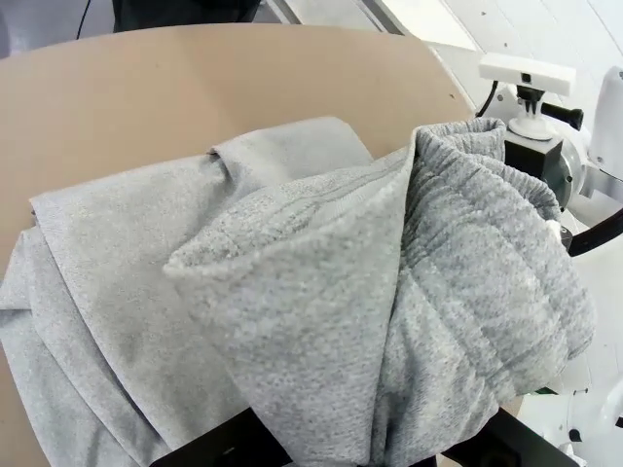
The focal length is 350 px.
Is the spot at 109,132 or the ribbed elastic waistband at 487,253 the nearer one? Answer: the ribbed elastic waistband at 487,253
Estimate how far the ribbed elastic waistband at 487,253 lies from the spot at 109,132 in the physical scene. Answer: 21.5 centimeters
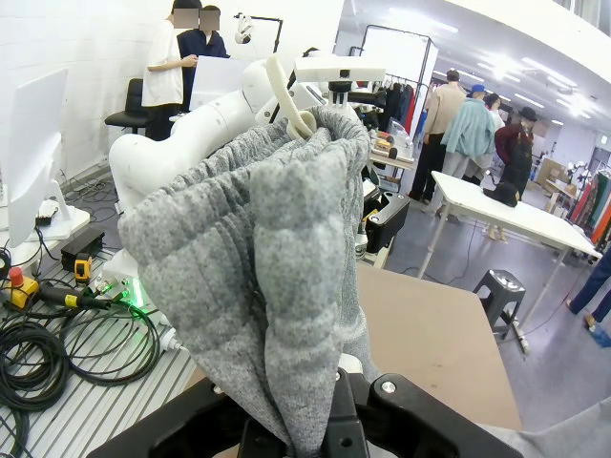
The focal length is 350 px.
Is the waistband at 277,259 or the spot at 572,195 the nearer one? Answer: the waistband at 277,259
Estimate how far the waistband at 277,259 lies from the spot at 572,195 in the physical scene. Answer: 539.1 centimeters
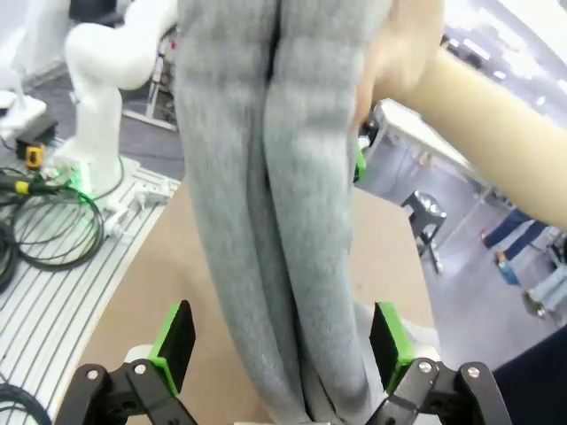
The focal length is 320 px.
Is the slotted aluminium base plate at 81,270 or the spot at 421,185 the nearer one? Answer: the slotted aluminium base plate at 81,270
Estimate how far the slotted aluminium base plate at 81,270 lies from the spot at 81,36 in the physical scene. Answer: 48.7 centimeters
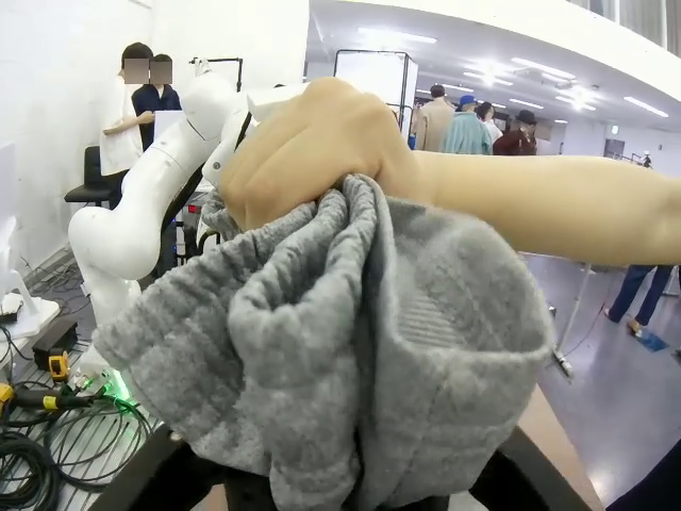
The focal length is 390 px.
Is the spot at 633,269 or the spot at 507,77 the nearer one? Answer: the spot at 633,269
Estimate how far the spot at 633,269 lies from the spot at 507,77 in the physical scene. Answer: 384.9 centimeters
